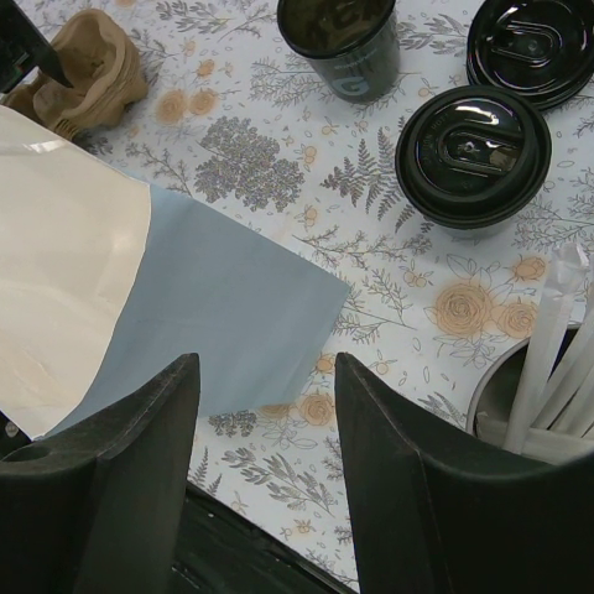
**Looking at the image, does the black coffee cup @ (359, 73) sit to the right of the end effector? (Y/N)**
Y

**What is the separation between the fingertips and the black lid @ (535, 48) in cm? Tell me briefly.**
Around 33.6 cm to the black lid @ (535, 48).

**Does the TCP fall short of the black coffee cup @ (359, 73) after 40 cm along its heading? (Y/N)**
N

